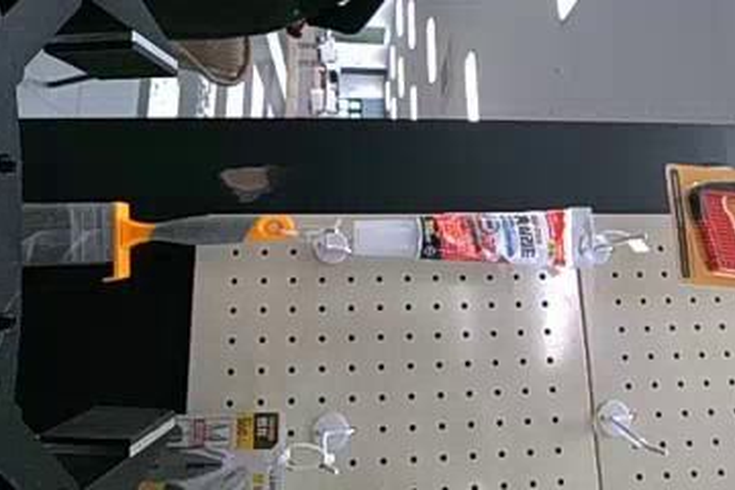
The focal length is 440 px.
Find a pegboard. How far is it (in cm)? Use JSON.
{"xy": [429, 348], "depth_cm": 44.4}
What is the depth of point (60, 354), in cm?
42.8
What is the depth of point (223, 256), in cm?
44.6
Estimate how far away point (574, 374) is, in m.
0.45
